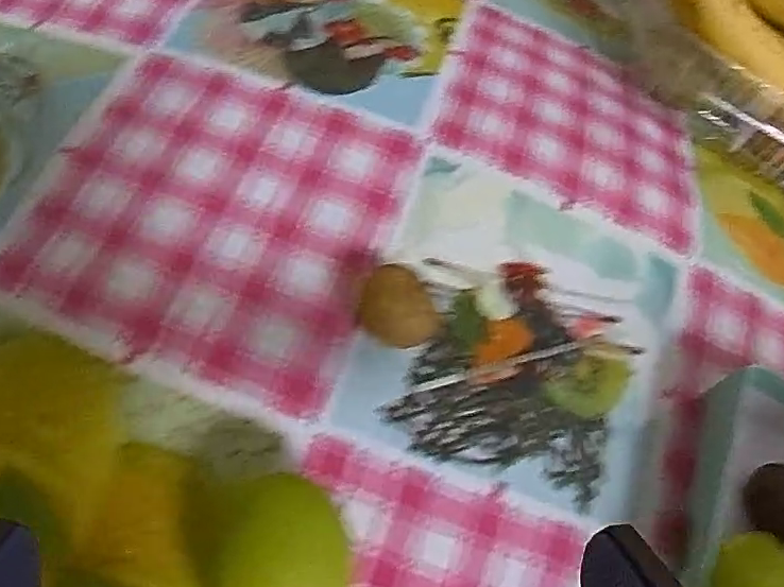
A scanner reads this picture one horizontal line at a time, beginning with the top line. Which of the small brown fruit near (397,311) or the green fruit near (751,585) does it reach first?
The small brown fruit.
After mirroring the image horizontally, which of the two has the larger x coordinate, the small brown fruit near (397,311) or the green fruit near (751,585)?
The small brown fruit.
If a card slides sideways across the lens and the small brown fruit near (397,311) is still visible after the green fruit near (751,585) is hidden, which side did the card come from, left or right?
Right.
